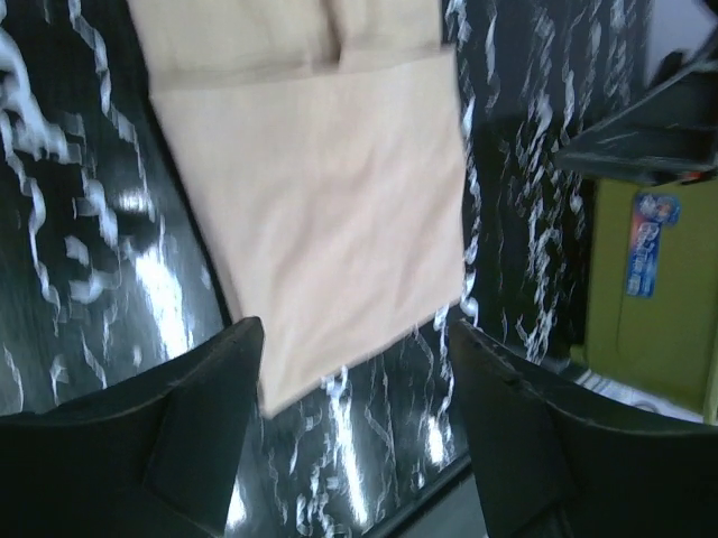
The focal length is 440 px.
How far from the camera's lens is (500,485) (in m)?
0.09

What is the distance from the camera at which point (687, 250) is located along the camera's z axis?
18.00 inches

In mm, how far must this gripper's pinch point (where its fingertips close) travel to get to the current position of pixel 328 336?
184

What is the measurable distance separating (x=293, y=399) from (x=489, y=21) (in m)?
0.36

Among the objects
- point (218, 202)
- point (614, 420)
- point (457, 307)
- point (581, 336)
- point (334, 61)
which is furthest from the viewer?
point (581, 336)

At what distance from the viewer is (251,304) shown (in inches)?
11.05

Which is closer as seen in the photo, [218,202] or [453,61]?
[218,202]

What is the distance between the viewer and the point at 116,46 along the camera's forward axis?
0.710 ft

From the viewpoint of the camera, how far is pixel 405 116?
1.037ft

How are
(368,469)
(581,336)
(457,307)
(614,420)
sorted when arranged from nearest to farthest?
(614,420), (368,469), (457,307), (581,336)

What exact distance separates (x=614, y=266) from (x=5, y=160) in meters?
0.57

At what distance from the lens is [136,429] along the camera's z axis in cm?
6.6

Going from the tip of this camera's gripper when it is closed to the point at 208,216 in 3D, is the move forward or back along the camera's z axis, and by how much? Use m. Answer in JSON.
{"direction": "forward", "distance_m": 0.105}

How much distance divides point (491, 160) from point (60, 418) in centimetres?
41.9

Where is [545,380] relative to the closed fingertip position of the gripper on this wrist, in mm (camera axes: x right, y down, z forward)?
(41, 3, -57)

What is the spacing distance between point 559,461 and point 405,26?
306mm

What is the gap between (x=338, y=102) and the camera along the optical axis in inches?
11.12

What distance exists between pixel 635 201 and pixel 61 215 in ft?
1.75

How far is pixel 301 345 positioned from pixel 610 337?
17.20 inches

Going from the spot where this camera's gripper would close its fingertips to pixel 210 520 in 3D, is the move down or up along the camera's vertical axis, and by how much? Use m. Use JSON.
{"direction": "down", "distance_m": 0.037}

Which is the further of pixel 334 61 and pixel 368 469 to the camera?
pixel 368 469

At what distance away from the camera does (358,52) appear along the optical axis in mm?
280

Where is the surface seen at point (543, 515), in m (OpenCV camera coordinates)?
(0.031, 0.041, 0.073)

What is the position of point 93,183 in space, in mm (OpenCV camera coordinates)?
(-137, -46, 222)

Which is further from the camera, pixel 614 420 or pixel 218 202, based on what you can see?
pixel 218 202

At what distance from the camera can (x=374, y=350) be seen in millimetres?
354

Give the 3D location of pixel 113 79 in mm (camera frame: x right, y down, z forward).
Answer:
(-125, -98, 219)
